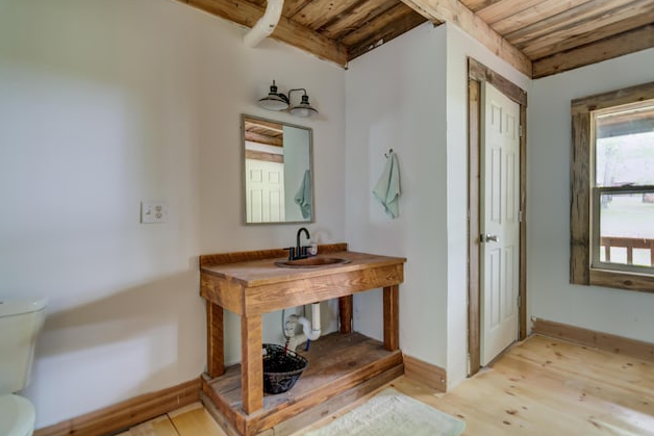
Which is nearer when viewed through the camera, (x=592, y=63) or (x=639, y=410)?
(x=639, y=410)

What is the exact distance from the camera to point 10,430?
1.05m

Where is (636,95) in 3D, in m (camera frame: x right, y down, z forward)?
(2.33, -0.92, 2.42)

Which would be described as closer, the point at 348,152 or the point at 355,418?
the point at 355,418

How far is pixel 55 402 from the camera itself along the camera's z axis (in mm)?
1521

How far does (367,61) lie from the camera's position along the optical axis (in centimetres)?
253

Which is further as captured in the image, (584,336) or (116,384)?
(584,336)

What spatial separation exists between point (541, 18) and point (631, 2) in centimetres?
51

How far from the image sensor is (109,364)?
1.66 m

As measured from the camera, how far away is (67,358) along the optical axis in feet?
5.08

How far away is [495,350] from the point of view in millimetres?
2420

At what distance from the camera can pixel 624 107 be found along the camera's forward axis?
2.51 m

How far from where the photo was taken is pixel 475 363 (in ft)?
7.33

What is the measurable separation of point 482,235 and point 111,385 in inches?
94.6

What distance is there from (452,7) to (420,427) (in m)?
2.46

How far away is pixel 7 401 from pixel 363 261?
5.71 ft

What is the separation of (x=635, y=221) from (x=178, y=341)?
3401 mm

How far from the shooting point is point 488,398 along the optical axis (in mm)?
1941

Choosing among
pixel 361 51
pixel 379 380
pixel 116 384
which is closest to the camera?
pixel 116 384

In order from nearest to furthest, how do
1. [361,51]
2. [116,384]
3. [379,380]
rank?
[116,384] < [379,380] < [361,51]

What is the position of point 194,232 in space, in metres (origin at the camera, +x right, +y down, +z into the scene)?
(-0.79, 0.09, 1.92)

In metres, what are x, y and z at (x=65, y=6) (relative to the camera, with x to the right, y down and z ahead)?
(-1.26, -1.02, 1.55)

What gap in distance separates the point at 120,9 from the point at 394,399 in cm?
266
